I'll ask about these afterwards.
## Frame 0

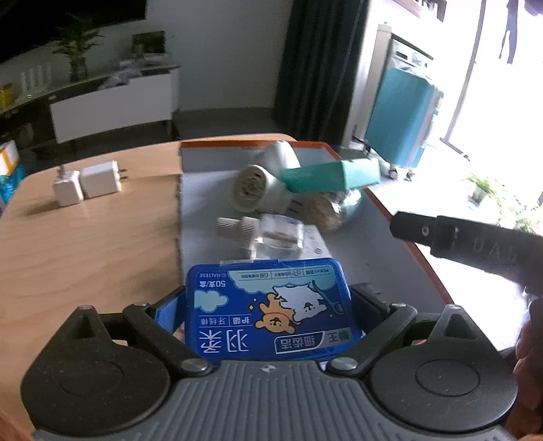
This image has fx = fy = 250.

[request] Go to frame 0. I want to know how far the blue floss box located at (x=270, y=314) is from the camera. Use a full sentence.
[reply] The photo places the blue floss box located at (x=270, y=314) at a depth of 115 millimetres.
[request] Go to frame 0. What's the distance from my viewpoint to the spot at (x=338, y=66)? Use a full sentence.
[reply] The spot at (x=338, y=66) appears at a camera distance of 964 millimetres.
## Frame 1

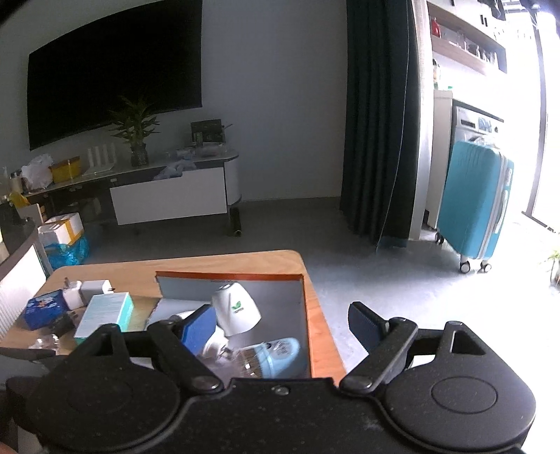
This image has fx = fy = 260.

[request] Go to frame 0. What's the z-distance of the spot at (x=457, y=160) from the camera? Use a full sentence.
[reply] The distance from the camera to the spot at (x=457, y=160) is 1820 millimetres.
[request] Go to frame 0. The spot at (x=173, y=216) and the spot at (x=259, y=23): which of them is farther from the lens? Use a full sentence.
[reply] From the camera's viewpoint, the farther of the spot at (x=173, y=216) and the spot at (x=259, y=23) is the spot at (x=259, y=23).
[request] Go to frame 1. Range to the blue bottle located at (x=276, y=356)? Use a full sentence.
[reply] Seen from the camera, the blue bottle located at (x=276, y=356) lies at a depth of 233 millimetres.
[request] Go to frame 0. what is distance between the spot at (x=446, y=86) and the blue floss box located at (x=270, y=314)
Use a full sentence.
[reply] The estimated distance from the blue floss box located at (x=270, y=314) to the spot at (x=446, y=86) is 2753 millimetres.
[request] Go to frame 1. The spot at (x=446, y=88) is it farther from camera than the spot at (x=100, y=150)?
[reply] yep
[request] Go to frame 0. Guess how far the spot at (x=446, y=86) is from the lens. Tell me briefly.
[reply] The spot at (x=446, y=86) is at a depth of 1709 millimetres.
